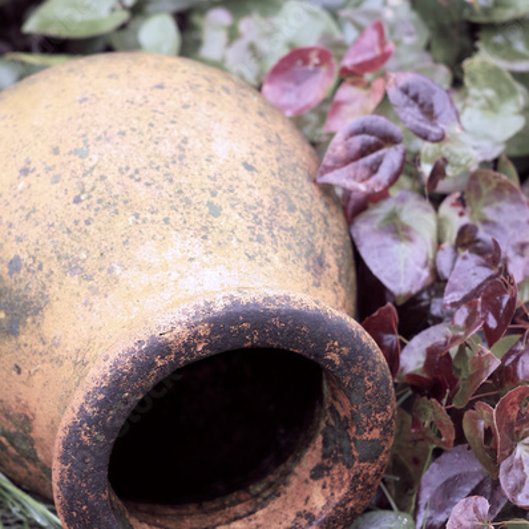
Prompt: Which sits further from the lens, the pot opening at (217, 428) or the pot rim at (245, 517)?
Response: the pot opening

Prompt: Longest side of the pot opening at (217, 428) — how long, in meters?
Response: 0.147 m

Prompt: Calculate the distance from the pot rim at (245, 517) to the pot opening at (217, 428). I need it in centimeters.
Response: 12.9 cm

